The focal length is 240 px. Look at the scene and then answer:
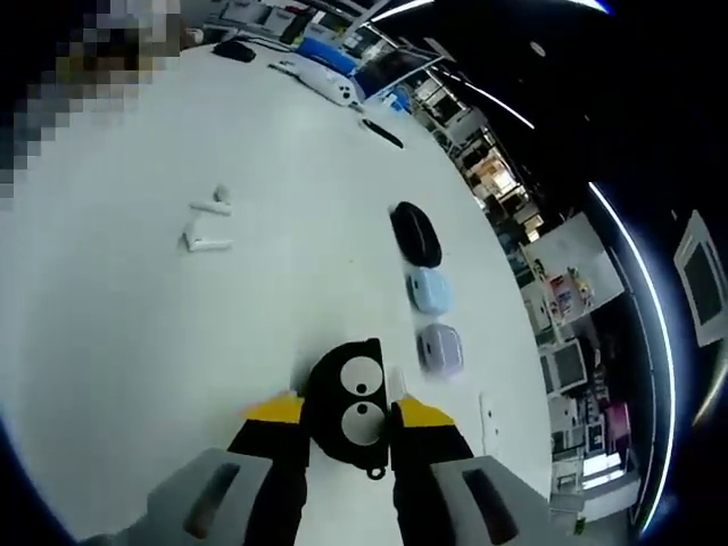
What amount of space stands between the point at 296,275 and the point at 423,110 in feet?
19.875

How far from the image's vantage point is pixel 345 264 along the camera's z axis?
0.642 ft

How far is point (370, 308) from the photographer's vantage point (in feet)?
0.630

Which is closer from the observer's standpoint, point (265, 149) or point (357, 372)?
point (357, 372)

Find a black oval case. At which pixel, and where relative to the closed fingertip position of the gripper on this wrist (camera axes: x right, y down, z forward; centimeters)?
(415,233), offset (5.6, -11.5, 13.1)

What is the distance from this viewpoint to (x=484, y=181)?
4.638m

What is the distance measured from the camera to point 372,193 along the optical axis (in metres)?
0.285

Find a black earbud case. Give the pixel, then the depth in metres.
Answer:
[358,393], 0.106 metres

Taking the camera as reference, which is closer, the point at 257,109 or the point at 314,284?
the point at 314,284

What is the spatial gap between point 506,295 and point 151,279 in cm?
67.8

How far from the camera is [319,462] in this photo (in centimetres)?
11.0

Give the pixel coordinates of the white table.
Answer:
[138, 341]

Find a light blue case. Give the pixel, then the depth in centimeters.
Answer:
(429, 292), 22.4 centimeters

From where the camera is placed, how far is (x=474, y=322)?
1.043ft

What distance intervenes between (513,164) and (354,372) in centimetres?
606.2

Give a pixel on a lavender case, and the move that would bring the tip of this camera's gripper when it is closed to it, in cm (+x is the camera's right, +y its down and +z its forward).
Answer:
(440, 347), offset (6.3, -0.3, 7.0)

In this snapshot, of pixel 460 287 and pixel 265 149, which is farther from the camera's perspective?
pixel 460 287

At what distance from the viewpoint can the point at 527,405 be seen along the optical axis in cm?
36.2

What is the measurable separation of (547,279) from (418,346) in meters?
3.547

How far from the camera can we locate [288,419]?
0.081 metres

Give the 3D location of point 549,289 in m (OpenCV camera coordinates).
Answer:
(2.663, 0.027, 2.501)

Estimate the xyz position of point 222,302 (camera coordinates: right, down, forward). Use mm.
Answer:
(-74, 8, 120)
